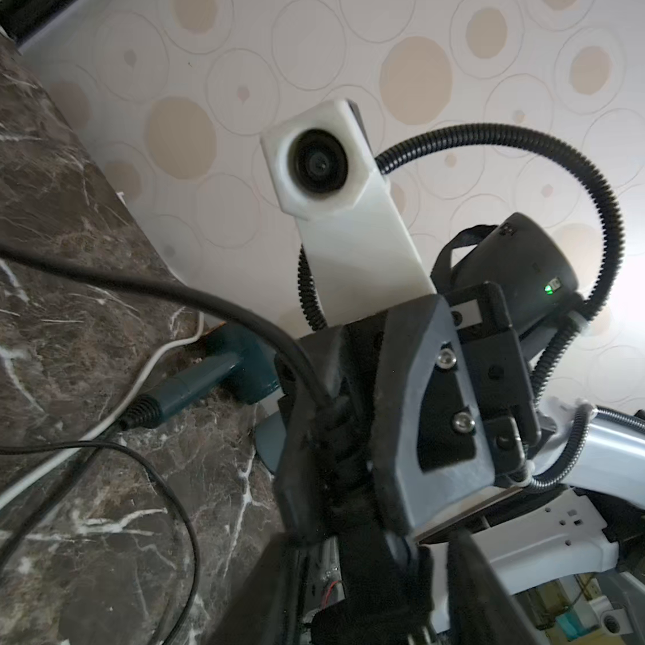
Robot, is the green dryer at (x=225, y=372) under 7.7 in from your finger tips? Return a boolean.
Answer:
false
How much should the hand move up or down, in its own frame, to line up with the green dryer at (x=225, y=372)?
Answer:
down by 6.6 in
